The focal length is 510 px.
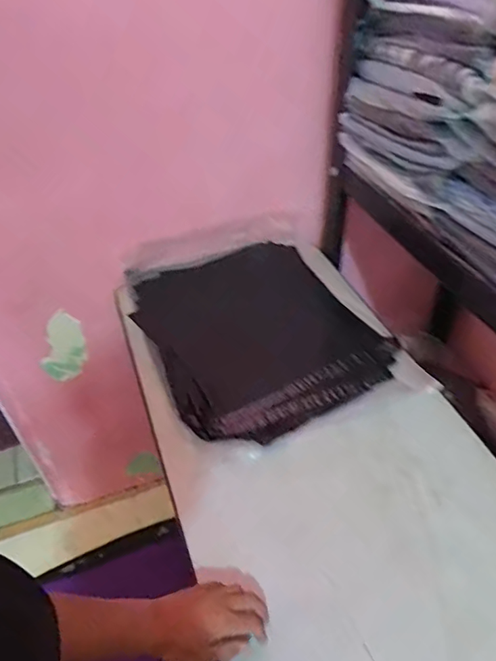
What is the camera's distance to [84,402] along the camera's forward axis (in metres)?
1.263

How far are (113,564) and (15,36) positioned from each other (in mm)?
1313

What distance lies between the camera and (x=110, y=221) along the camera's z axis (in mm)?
856

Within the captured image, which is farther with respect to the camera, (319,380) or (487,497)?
(319,380)

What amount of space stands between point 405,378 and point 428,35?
0.488 meters

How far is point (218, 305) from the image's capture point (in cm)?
93.1

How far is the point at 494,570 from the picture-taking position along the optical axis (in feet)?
1.983

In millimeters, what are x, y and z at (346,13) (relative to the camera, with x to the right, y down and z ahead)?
(154, -492, 797)

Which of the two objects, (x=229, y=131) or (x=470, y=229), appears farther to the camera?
(x=229, y=131)

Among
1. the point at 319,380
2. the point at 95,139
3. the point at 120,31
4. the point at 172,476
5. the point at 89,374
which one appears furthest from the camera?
the point at 89,374

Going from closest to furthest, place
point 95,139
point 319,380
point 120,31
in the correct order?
1. point 120,31
2. point 95,139
3. point 319,380

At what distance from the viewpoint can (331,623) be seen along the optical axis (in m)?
0.604

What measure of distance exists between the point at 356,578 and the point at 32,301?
0.778 m

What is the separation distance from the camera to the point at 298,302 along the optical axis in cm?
94.8

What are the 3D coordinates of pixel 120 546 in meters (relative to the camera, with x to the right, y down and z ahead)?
(-0.348, 0.587, 1.376)

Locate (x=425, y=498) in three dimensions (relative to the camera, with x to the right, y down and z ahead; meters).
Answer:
(0.244, 0.230, 0.689)

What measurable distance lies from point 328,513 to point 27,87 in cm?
59.8

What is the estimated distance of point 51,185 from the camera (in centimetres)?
68.9

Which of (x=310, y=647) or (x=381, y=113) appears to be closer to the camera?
(x=310, y=647)

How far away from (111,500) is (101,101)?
46.87 inches

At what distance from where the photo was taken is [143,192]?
0.823 meters

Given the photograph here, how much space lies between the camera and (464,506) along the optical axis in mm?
673

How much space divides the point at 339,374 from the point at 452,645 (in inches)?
15.56
